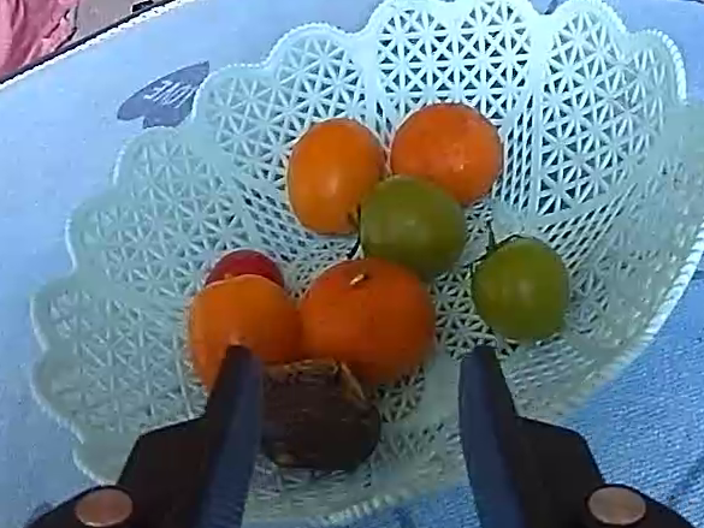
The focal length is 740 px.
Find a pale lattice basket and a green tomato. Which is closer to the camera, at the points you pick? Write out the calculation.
Pale lattice basket: pixel (611, 164), depth ≈ 22.8 cm
Green tomato: pixel (518, 284), depth ≈ 20.1 cm
Compare the depths: 20.1 < 22.8
Closer: green tomato
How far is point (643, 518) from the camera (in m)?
0.07
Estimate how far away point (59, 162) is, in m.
0.41
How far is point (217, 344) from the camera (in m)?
0.21
